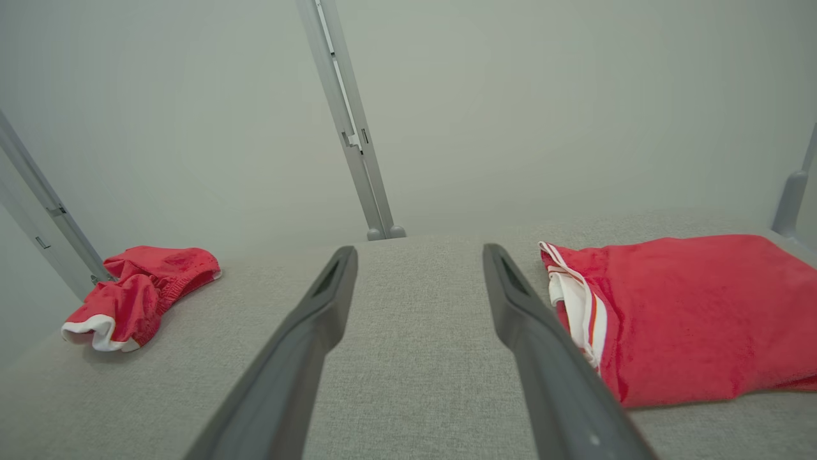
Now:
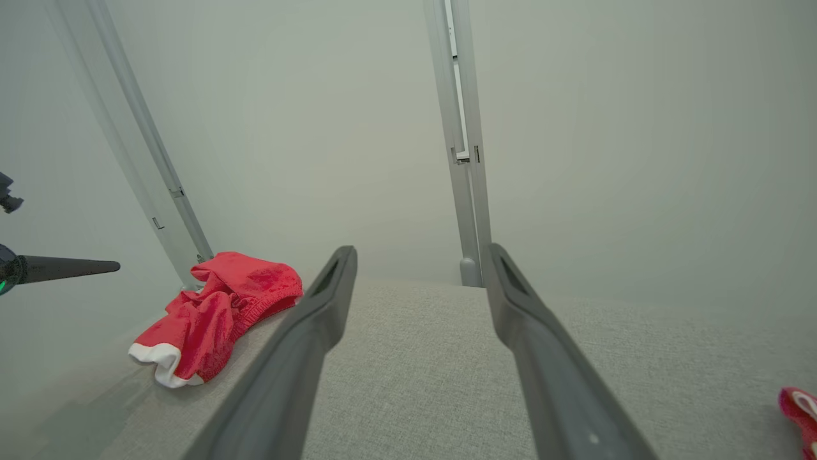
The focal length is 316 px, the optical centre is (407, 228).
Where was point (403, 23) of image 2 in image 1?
[282, 24]
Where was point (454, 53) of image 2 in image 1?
[331, 50]
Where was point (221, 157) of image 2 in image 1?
[106, 164]
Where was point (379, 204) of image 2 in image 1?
[284, 191]
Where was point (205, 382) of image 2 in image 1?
[141, 346]
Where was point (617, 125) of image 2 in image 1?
[465, 104]
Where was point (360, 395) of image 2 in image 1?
[280, 317]
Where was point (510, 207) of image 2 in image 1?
[399, 179]
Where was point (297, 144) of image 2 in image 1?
[192, 142]
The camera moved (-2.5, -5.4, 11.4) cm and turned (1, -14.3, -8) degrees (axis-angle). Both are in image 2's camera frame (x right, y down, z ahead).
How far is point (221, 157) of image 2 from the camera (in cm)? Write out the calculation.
In image 1: (106, 164)
Lens distortion: too large to triangulate
Depth by eye: about 98.6 cm
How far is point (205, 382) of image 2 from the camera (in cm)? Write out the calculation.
In image 1: (141, 346)
Lens distortion: too large to triangulate
Depth by eye: about 33.7 cm
